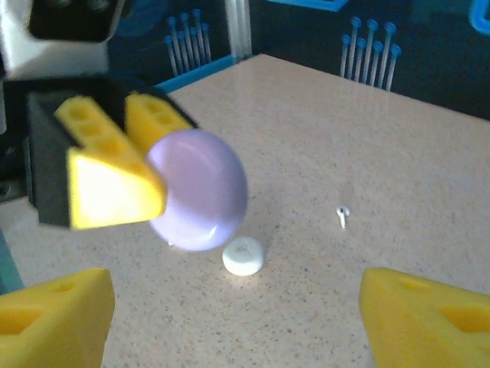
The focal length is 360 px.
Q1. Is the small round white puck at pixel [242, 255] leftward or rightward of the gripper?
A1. Looks like right.

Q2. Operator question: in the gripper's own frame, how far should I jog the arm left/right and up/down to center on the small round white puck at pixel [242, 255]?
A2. The gripper should go 11 millimetres right and 208 millimetres down.

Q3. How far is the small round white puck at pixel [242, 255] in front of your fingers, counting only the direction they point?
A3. Roughly 241 millimetres.

